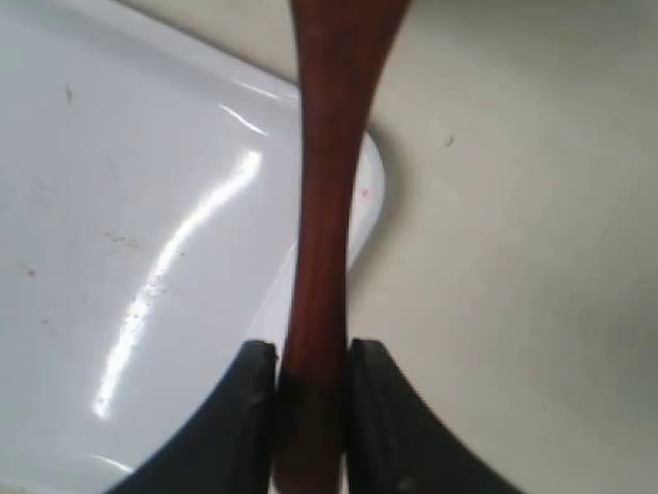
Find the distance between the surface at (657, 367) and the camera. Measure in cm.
26.2 cm

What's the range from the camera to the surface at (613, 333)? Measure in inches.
9.9 in

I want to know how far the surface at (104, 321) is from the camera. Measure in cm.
22.8 cm

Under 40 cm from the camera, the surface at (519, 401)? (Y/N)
Y

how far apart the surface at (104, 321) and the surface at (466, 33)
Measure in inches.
6.4 in

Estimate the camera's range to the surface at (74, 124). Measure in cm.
19.4 cm

